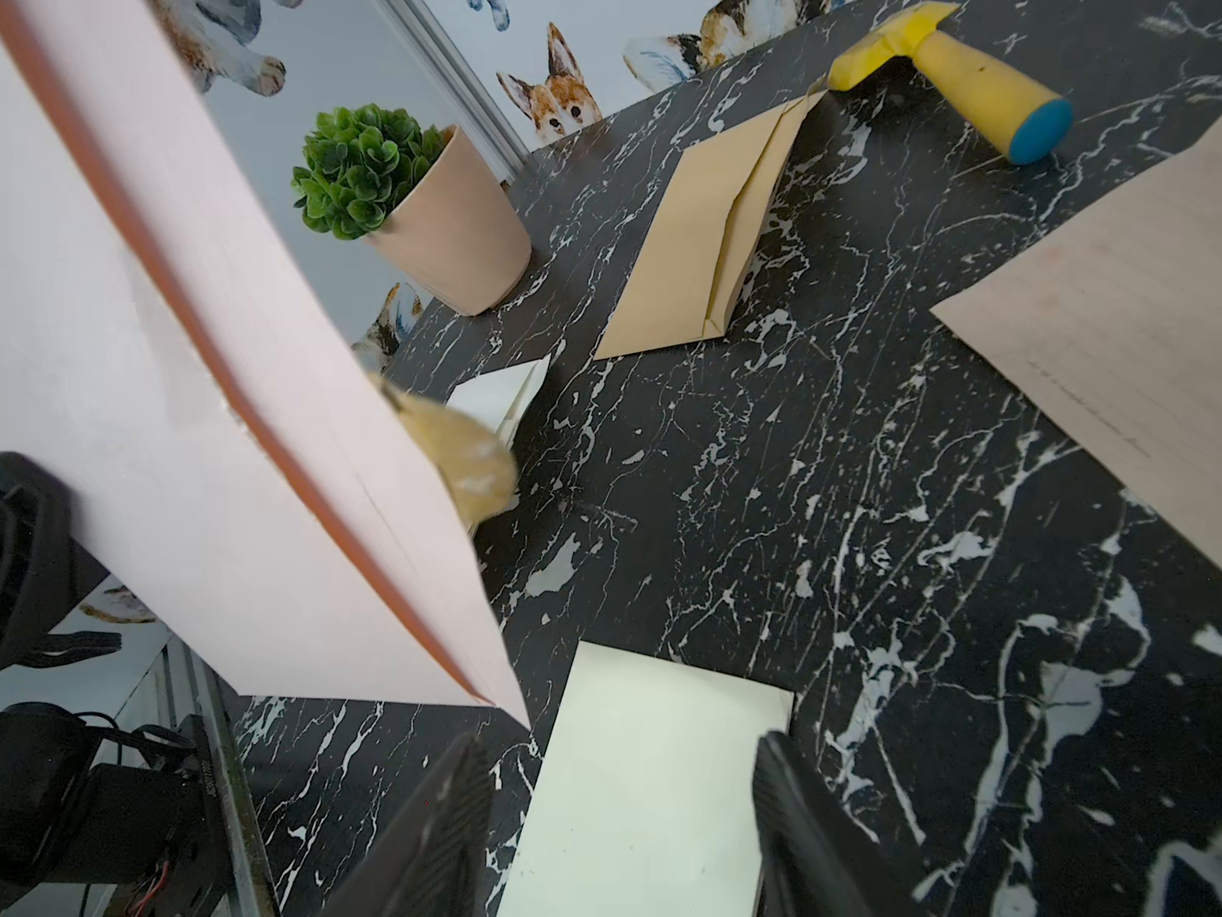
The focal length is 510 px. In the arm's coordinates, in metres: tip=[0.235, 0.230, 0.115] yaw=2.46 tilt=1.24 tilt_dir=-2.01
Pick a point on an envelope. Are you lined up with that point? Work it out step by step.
Envelope: pixel (686, 278)
Going straight down, the gripper lands at: (811, 829)
Gap right in the image: about -0.015 m
Gap up in the image: about 0.289 m
Image right, in the arm's axes = (cos(yaw), sin(yaw)) = (cos(2.46), sin(2.46)) = (-0.777, 0.630)
Image up, in the arm's axes = (-sin(yaw), cos(yaw)) = (-0.630, -0.777)
Move = gap right * image right + gap up * image up = -0.015 * (-0.777, 0.630) + 0.289 * (-0.630, -0.777) = (-0.170, -0.234) m
New position = tip + move = (0.235, 0.230) + (-0.170, -0.234) = (0.065, -0.004) m
Length of the move = sqrt((-0.170)^2 + (-0.234)^2) = 0.289 m
Lined up (within 0.02 m)? 0.289 >= 0.02, so no
